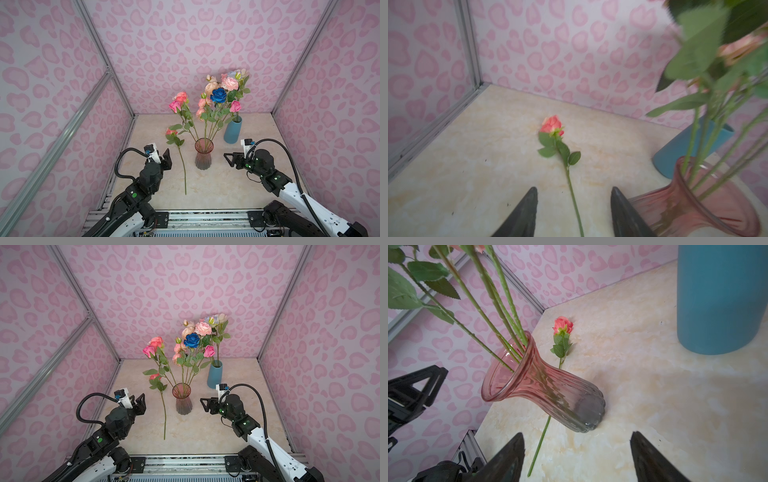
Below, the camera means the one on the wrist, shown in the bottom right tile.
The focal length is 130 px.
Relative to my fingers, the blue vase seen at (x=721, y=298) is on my right.
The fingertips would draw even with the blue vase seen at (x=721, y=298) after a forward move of 11 cm.
